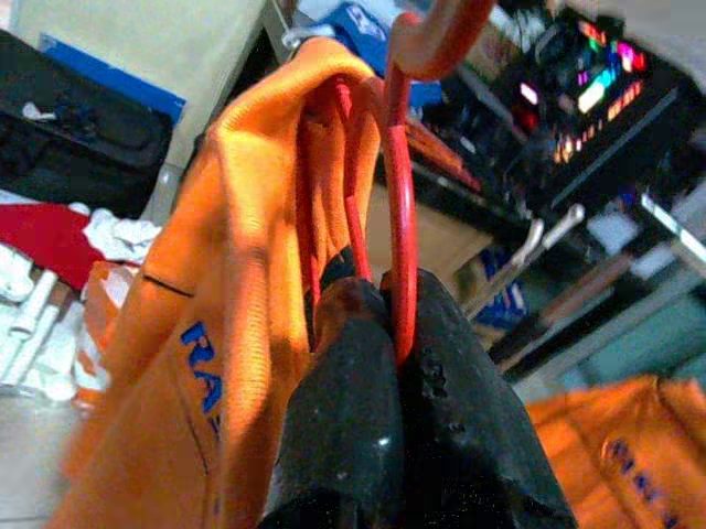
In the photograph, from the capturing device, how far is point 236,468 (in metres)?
0.096

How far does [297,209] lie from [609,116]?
115.5 cm

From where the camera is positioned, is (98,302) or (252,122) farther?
(98,302)

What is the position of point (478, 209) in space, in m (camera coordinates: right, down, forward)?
(0.291, -0.111, 1.009)

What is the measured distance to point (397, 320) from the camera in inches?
2.84

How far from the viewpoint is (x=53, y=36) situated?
1.215 m

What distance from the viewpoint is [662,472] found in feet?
1.747

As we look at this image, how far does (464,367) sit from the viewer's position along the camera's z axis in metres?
0.065

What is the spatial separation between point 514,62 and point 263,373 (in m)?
1.384

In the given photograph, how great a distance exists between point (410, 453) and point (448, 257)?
1.134 m

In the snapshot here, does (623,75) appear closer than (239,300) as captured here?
No

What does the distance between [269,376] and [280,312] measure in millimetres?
26

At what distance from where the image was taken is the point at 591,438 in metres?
0.608

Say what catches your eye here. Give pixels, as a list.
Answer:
- red hanger (402, 208)

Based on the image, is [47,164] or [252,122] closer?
[252,122]

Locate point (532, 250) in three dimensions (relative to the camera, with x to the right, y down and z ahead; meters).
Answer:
(0.410, -0.018, 0.998)

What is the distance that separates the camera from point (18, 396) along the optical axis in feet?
2.725

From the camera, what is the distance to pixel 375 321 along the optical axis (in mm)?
73
